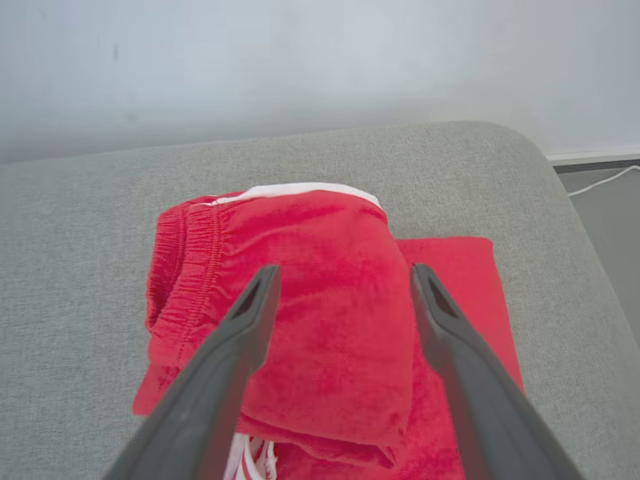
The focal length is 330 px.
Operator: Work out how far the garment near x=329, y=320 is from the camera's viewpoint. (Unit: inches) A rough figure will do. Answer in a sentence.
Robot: The camera sees the garment near x=329, y=320 at a depth of 7 in.
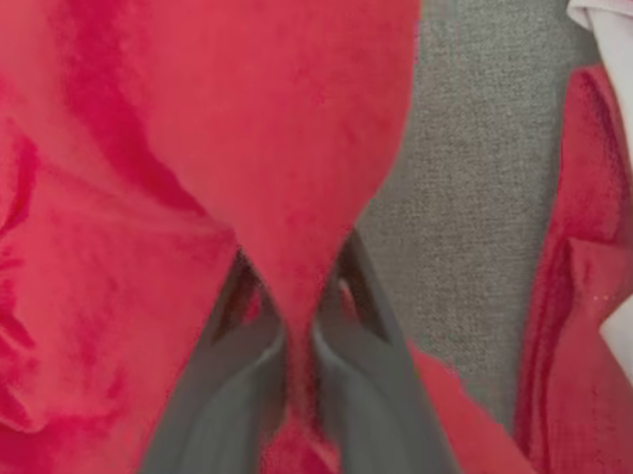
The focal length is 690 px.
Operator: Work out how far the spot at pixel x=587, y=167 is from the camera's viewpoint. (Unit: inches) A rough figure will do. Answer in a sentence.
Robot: The camera sees the spot at pixel x=587, y=167 at a depth of 7 in.
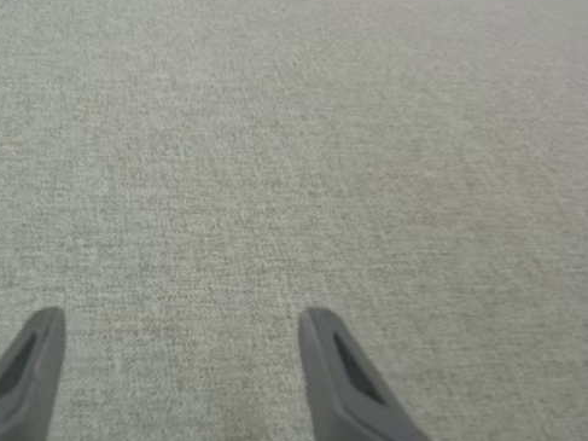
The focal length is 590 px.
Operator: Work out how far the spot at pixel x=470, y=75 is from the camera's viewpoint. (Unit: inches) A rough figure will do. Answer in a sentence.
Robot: The camera sees the spot at pixel x=470, y=75 at a depth of 10 in.
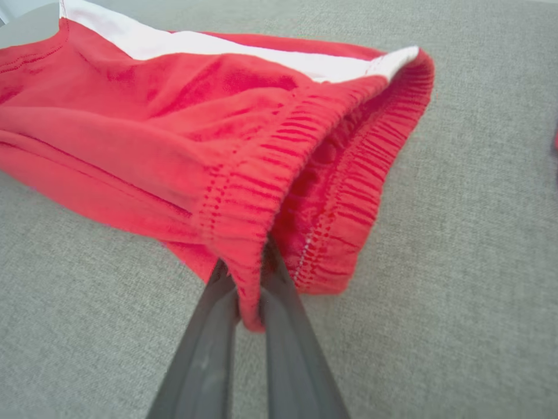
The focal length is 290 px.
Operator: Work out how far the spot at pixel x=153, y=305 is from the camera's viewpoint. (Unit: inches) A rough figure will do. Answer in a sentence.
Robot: The camera sees the spot at pixel x=153, y=305 at a depth of 5 in.
